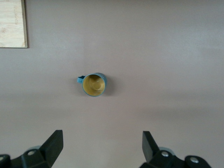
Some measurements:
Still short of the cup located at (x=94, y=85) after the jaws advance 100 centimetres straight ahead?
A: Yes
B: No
B
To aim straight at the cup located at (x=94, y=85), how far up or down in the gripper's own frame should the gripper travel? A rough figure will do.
1 centimetre up.
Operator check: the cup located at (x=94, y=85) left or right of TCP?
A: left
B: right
A
